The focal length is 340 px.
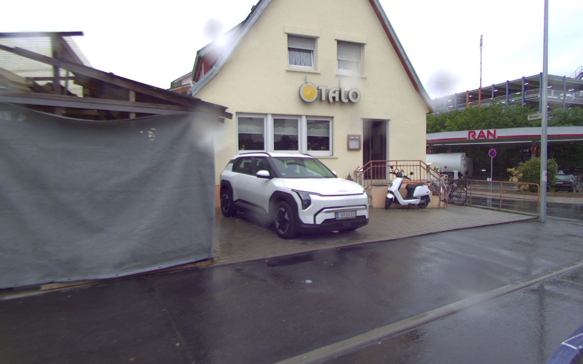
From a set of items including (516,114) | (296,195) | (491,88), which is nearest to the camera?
(296,195)

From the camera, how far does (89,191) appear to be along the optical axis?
3.91 metres

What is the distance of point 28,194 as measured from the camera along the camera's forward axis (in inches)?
145

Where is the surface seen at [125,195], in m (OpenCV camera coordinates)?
(-1.95, 0.15, 4.09)

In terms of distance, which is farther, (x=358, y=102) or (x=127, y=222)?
(x=358, y=102)

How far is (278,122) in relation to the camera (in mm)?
11352

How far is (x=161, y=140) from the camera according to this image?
4.27 meters

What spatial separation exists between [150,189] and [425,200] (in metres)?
8.90

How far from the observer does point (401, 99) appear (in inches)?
491

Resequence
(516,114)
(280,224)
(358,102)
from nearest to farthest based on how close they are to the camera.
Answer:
(280,224), (358,102), (516,114)

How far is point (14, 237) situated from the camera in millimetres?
3618

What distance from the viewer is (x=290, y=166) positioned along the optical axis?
8.29 metres

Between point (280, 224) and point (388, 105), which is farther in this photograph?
point (388, 105)

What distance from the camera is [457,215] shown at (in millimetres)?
9446

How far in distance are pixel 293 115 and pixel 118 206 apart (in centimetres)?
778

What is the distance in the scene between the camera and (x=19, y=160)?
358 cm

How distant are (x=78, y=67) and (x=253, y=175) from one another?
154 inches

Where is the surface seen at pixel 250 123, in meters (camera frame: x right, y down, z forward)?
(-1.32, -1.82, 11.04)

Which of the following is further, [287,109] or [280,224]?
[287,109]

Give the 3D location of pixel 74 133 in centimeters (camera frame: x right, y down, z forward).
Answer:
(-241, -52, 384)

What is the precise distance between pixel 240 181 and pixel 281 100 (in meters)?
3.93

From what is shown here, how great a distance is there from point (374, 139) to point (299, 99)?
3.92 metres

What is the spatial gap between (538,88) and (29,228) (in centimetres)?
7296
